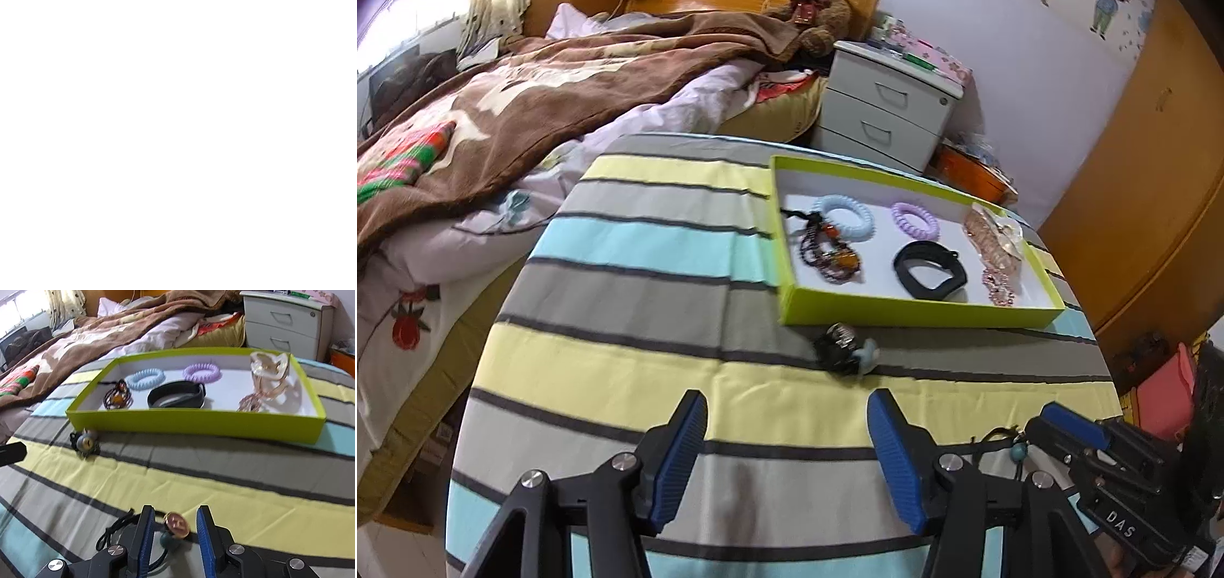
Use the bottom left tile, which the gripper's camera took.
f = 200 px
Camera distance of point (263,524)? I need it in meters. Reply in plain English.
The z-distance from the camera to point (263,524) is 0.120 m.

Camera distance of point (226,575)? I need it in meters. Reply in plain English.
The z-distance from the camera to point (226,575) is 0.061 m.

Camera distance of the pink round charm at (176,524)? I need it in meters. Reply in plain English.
The z-distance from the camera to the pink round charm at (176,524) is 0.121 m.

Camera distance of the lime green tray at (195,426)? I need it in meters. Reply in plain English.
The z-distance from the camera to the lime green tray at (195,426) is 0.184 m.

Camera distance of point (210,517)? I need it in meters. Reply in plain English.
The z-distance from the camera to point (210,517) is 0.098 m.

